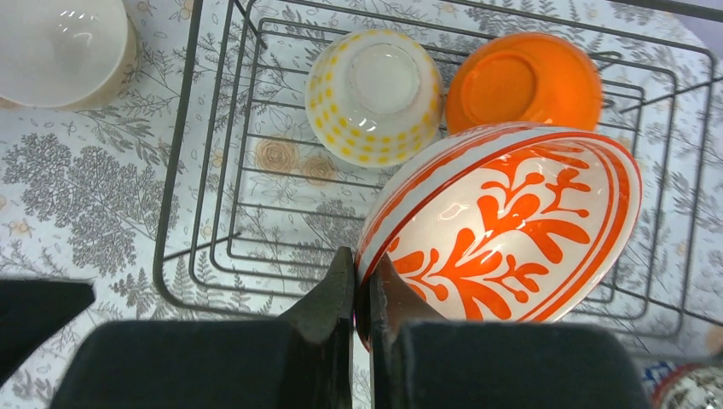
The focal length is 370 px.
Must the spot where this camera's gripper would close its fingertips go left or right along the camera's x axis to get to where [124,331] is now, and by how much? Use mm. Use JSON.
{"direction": "left", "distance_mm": 21}

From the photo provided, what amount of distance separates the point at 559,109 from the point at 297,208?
0.747 feet

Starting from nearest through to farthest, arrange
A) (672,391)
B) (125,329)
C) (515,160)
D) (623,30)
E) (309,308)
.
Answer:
(125,329) < (309,308) < (515,160) < (672,391) < (623,30)

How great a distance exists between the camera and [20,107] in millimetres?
322

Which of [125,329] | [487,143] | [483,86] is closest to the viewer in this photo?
[125,329]

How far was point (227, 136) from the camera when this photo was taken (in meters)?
0.337

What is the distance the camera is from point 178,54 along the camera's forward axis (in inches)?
13.11

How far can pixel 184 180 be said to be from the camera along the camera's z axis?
0.335m

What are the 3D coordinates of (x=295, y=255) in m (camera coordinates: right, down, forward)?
(-0.065, 0.043, 0.345)

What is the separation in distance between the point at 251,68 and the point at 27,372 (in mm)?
337

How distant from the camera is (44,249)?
32.4 centimetres

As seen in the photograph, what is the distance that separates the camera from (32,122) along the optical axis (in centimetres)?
32.3

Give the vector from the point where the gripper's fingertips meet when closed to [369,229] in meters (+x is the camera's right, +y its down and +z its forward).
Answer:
(0.002, -0.012, -0.030)

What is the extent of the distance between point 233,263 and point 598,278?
0.287 meters

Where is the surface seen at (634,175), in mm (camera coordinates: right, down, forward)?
(105, -13, 142)

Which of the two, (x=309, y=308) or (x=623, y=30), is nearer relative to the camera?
(x=309, y=308)

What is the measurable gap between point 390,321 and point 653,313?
16.95 inches

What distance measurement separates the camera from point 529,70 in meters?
0.246

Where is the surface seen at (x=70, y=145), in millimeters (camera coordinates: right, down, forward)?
(-263, -57, 326)

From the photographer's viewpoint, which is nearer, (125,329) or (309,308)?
(125,329)

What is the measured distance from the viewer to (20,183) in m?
0.322

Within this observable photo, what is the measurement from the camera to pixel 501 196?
160mm

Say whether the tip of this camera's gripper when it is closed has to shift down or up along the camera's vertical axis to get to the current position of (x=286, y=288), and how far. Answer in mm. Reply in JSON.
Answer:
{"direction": "down", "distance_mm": 56}

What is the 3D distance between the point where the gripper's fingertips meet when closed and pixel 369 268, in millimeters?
39

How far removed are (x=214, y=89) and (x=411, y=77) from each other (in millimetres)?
183

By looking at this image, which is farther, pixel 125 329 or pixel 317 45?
pixel 317 45

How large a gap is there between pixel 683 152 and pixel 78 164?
1.938ft
